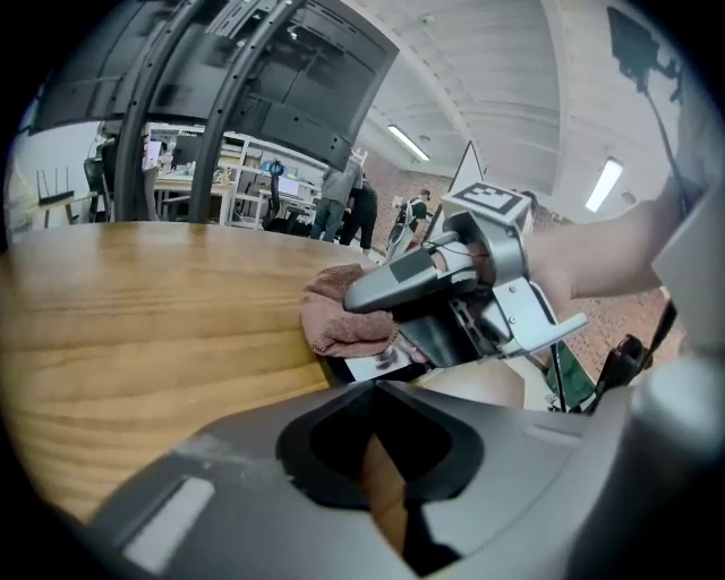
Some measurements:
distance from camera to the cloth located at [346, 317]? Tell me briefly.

About 129mm.

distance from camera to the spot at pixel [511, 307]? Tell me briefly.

About 92mm.

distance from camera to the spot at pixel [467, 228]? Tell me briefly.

About 120mm.

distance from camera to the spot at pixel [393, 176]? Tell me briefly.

About 3840mm.

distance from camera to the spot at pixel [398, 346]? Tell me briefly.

About 171mm.

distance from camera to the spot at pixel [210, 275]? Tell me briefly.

About 168mm.

